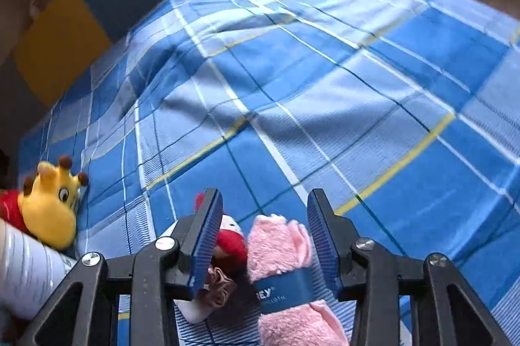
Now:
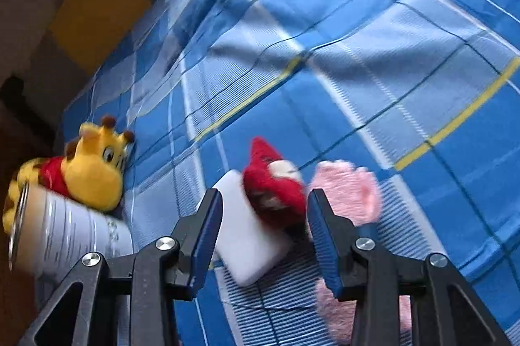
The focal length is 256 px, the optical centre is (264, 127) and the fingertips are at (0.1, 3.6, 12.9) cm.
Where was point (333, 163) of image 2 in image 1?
[268, 217]
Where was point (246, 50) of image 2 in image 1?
[196, 107]
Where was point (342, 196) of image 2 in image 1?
[277, 245]
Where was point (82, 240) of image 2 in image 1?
[39, 274]
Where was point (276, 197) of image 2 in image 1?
[219, 247]
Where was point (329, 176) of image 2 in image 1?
[265, 228]
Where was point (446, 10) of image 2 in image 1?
[384, 73]
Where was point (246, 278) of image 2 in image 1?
[196, 315]
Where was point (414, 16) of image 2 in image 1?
[353, 80]
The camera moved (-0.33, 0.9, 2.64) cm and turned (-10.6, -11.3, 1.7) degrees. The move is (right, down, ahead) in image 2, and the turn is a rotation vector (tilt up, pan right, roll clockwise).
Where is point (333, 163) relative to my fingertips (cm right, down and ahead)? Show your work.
Same point in image 1: (268, 217)
Lens distortion: too large to triangulate
Depth ≈ 16.2 cm
Right of the camera ≈ 4.5 cm
Down from the camera ≈ 2.4 cm
From the fingertips = (right, down, depth) − fingertips = (4.5, 2.4, 16.2) − (0.1, 3.6, 12.9) = (4.4, -1.2, 3.3) cm
Is that point where the fingertips would close? no
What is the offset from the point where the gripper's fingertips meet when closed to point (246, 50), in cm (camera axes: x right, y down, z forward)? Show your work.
Same point in image 1: (196, 107)
Lens distortion: too large to triangulate
Depth ≈ 33.3 cm
Right of the camera ≈ -2.5 cm
Down from the camera ≈ -10.3 cm
From the fingertips = (right, down, depth) − fingertips = (-2.5, -10.3, 33.3) − (0.1, 3.6, 12.9) = (-2.6, -13.9, 20.4) cm
Is that point where the fingertips would close? no
